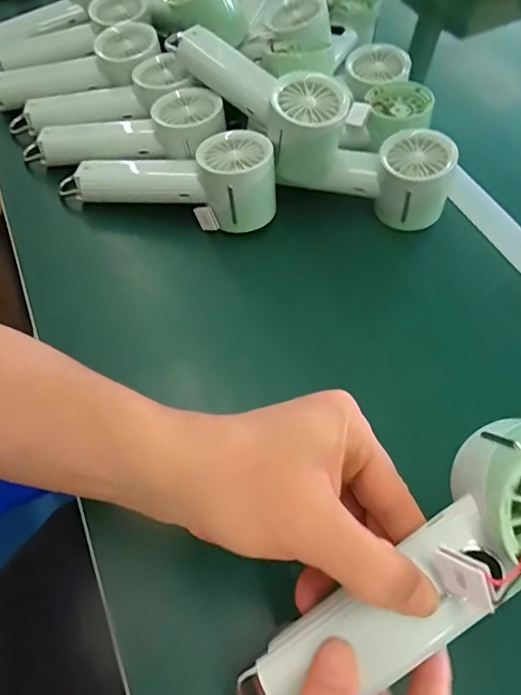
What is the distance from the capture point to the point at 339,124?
37.8 cm

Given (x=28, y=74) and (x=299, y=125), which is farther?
(x=28, y=74)

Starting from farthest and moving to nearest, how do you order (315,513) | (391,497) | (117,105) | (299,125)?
1. (117,105)
2. (299,125)
3. (391,497)
4. (315,513)

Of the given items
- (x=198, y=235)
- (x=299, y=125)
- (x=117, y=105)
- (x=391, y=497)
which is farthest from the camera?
(x=117, y=105)

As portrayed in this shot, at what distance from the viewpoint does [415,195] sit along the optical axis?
405mm

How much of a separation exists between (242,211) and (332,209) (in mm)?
93

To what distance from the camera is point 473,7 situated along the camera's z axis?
3.147ft

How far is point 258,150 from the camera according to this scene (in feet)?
1.298

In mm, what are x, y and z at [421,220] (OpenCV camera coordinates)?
(145, -114, 438)

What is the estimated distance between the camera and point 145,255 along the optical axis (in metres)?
0.443

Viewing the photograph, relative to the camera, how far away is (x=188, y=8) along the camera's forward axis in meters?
0.495

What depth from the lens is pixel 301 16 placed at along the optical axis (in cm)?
47.9

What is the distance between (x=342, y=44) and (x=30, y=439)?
0.546m

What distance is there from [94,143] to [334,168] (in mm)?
223

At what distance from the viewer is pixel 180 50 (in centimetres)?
43.3

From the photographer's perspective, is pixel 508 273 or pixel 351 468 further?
pixel 508 273

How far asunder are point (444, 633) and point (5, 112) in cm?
58.3

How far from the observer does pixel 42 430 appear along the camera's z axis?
23.9 centimetres

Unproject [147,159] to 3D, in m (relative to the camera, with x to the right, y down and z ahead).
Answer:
(-0.101, -0.168, 0.434)

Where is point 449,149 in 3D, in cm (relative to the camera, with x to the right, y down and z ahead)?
(15.5, -16.2, 39.7)

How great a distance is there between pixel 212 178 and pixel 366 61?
23.3 cm

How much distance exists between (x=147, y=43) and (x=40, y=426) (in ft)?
1.331

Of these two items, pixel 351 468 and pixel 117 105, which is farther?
pixel 117 105
